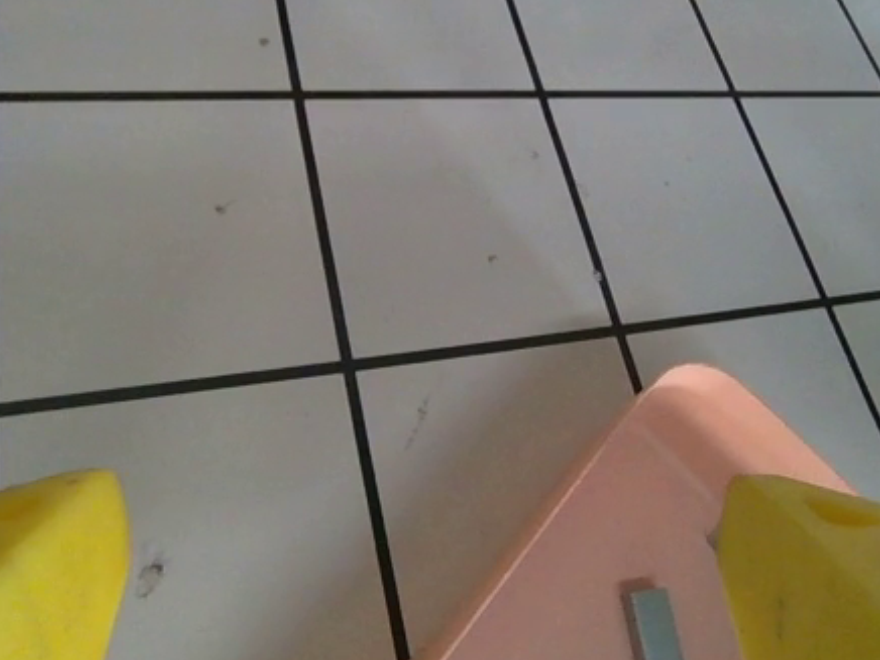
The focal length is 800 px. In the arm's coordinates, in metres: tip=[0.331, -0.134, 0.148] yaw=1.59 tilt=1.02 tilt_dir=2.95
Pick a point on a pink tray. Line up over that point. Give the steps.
Pink tray: at (539, 636)
Where the gripper would land: (250, 603)
Gap right in the image: about 0.081 m
Gap up in the image: about -0.007 m
Image right, in the arm's axes = (cos(yaw), sin(yaw)) = (cos(1.59), sin(1.59)) = (-0.019, 1.000)
Image up, in the arm's axes = (-sin(yaw), cos(yaw)) = (-1.000, -0.019)
Move = gap right * image right + gap up * image up = 0.081 * (-0.019, 1.000) + (-0.007) * (-1.000, -0.019) = (0.005, 0.081) m
Goal = tip + move = (0.331, -0.134) + (0.005, 0.081) = (0.336, -0.053) m
Length of the move = sqrt(0.005^2 + 0.081^2) = 0.081 m
Lined up before moving (within 0.02 m)? 0.081 >= 0.02, so no
